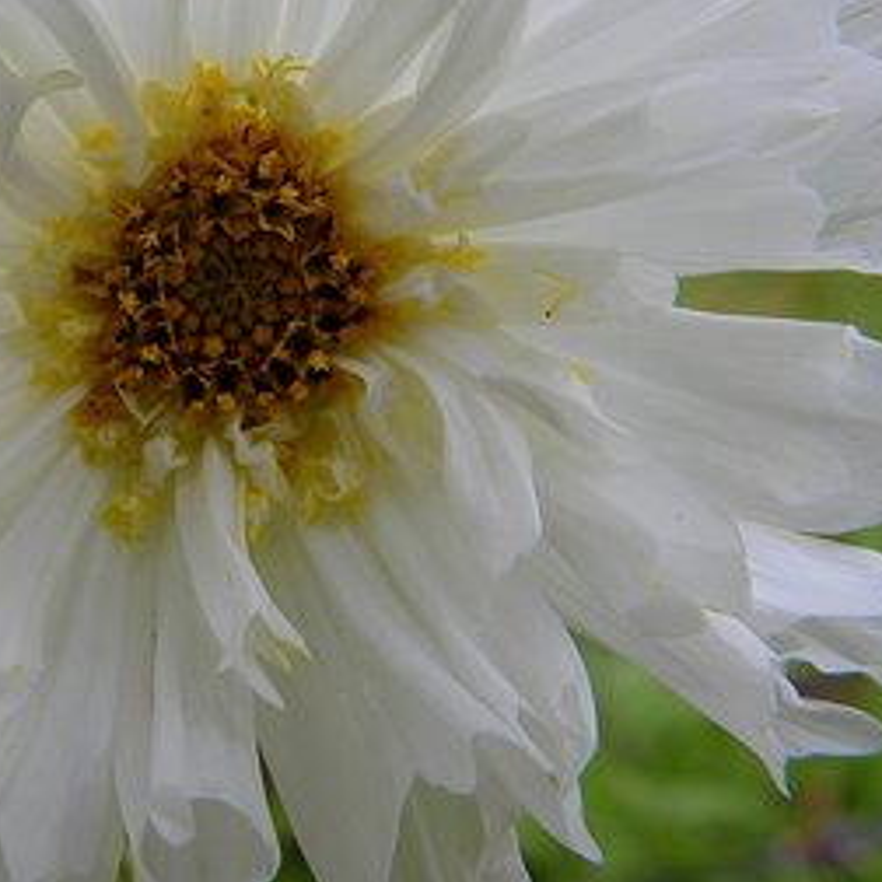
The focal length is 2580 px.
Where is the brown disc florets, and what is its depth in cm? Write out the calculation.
Location: (225, 260)
Endpoints: (190, 418), (267, 68)
Apparent span = √((267 − 190)² + (418 − 68)²) = 358 px
True span ≈ 1.7 cm
Distance from the camera = focal length × true span / apparent span = 2580 × 1.7 / 358 = 12.3 cm
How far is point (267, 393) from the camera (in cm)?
12.5
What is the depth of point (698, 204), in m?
0.112
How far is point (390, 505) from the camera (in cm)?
12.2
